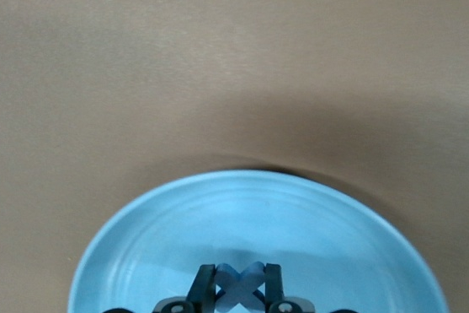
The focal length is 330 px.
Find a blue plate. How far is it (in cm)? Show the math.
Position in the image: (342, 256)
Endpoints: (92, 241), (435, 280)
Size in pixels = √((435 - 92)² + (280 - 241)²) = 345 px
Physical size ≈ 16.5 cm
Distance = focal length × physical size / size in pixels = 330 × 16.5 / 345 = 15.8 cm
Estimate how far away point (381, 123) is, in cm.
16.1
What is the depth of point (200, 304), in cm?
12.6
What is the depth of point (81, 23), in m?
0.163
